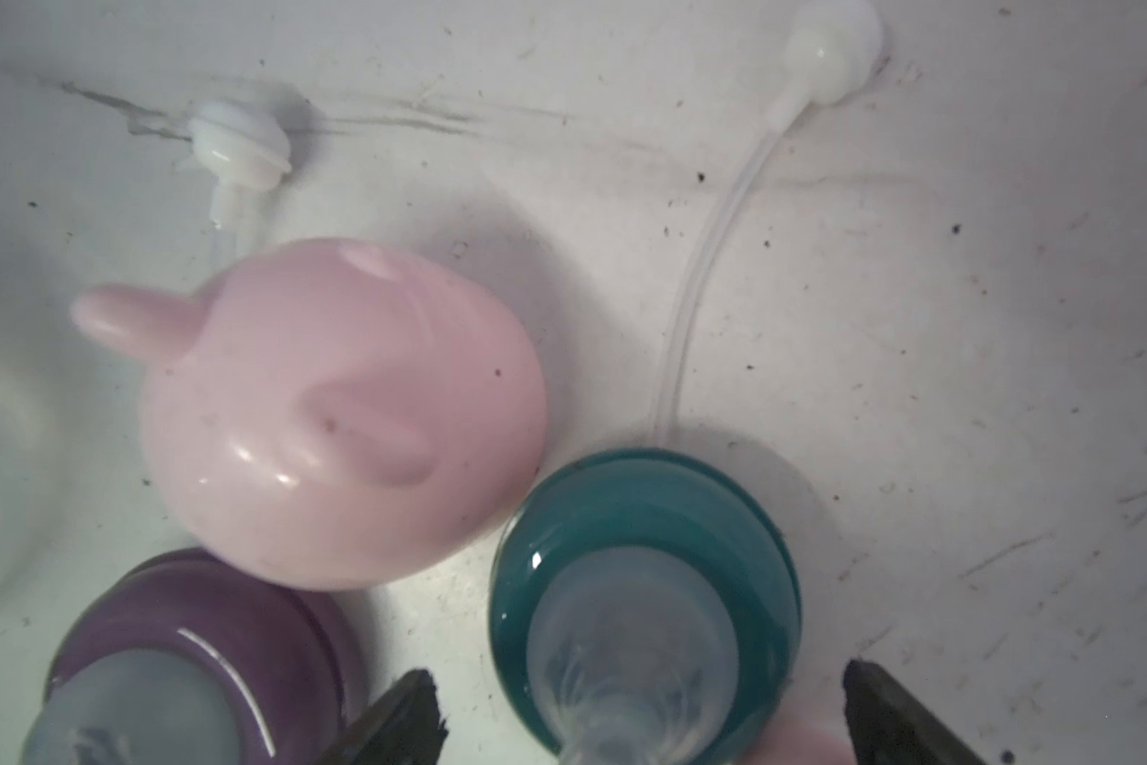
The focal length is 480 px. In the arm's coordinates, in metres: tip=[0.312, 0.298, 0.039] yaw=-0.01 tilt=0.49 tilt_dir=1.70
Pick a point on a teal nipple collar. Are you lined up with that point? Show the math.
Teal nipple collar: pixel (645, 595)
Where the gripper would land: (638, 694)
Offset right in the picture ≈ 0.001 m
Offset up in the picture ≈ 0.020 m
Picture right, in the arm's axes = (cos(yaw), sin(yaw)) = (cos(-0.01), sin(-0.01)) = (1.000, -0.010)
Picture up, in the arm's axes = (-sin(yaw), cos(yaw)) = (0.010, 1.000)
Move = offset right * picture right + offset up * picture up = 0.001 * (1.000, -0.010) + 0.020 * (0.010, 1.000) = (0.001, 0.020) m
Goal = tip + move = (0.312, 0.298) + (0.001, 0.020) = (0.313, 0.318) m
Length of the move = sqrt(0.001^2 + 0.020^2) = 0.02002 m
Lined up (within 0.02 m)? 0.02002 >= 0.02, so no
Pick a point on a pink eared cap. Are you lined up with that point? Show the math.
Pink eared cap: pixel (337, 431)
Where the gripper would land: (638, 694)
Offset right in the picture ≈ -0.043 m
Offset up in the picture ≈ 0.048 m
Picture right, in the arm's axes = (cos(yaw), sin(yaw)) = (cos(-0.01), sin(-0.01)) = (1.000, -0.010)
Picture up, in the arm's axes = (-sin(yaw), cos(yaw)) = (0.010, 1.000)
Move = offset right * picture right + offset up * picture up = -0.043 * (1.000, -0.010) + 0.048 * (0.010, 1.000) = (-0.043, 0.048) m
Goal = tip + move = (0.312, 0.298) + (-0.043, 0.048) = (0.269, 0.346) m
Length of the move = sqrt((-0.043)^2 + 0.048^2) = 0.064 m
Lined up (within 0.02 m)? 0.064 >= 0.02, so no
